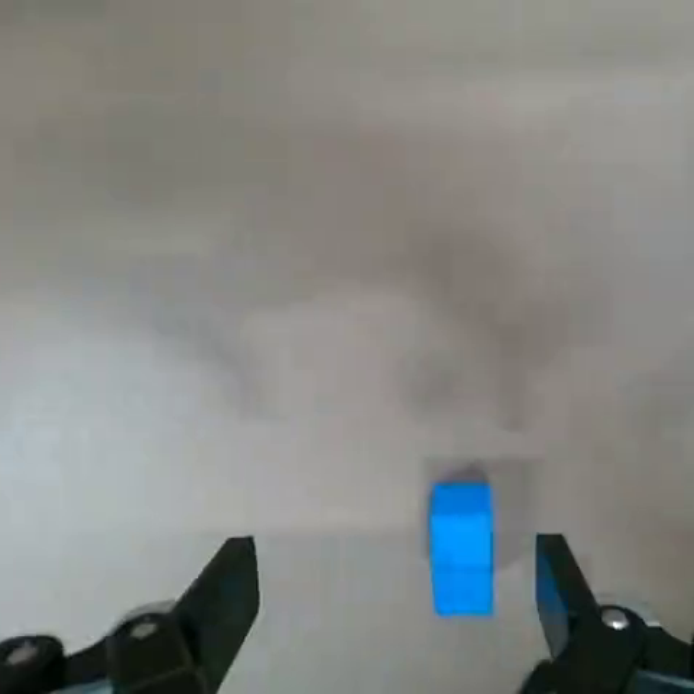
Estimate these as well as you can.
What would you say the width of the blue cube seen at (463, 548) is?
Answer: 19mm
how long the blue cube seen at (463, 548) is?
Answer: 41mm
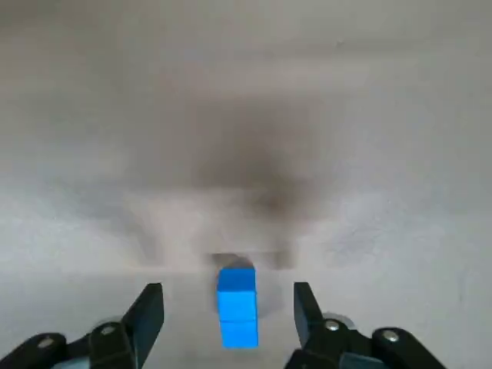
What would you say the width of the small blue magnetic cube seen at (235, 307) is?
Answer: 19mm
